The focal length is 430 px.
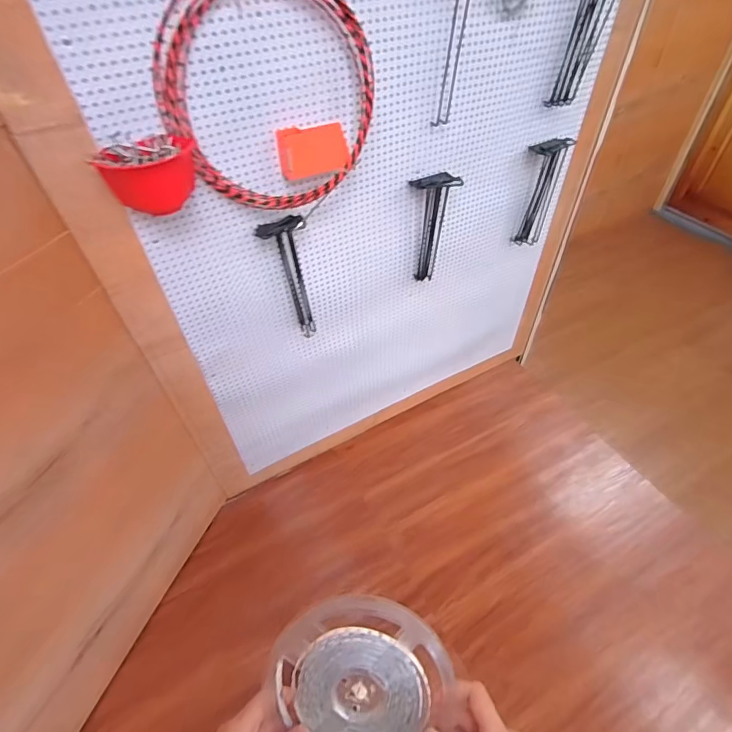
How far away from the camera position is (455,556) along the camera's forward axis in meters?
1.415

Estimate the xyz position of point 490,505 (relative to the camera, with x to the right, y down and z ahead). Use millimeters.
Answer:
(441, 494, 1534)

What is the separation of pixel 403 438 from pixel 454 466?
8.56 inches

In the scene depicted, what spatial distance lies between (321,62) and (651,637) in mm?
1692

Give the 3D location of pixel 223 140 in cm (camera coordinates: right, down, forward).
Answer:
(-26.3, -41.7, 80.3)

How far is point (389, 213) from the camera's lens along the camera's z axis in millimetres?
1110

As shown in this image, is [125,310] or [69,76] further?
[125,310]

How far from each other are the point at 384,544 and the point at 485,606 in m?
0.360

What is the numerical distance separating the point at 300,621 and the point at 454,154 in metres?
1.066

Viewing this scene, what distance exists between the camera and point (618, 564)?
1.369 m

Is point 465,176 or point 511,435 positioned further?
point 511,435

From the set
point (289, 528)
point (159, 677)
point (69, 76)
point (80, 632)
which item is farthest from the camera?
point (289, 528)

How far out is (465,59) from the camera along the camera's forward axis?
3.030 feet

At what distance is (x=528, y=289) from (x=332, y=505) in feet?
3.568

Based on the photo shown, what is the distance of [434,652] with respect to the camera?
339 mm

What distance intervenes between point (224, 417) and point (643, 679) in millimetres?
1376

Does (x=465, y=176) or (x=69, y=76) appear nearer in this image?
(x=69, y=76)

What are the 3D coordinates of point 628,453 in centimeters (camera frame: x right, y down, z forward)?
(122.2, 40.9, 202.7)

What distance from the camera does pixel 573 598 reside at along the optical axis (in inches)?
51.79

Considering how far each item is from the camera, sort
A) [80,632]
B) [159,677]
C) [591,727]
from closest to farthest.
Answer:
[80,632] < [591,727] < [159,677]

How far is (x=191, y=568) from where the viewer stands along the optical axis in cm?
140.4

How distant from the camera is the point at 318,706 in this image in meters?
0.346

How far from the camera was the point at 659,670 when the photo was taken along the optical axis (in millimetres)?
1220
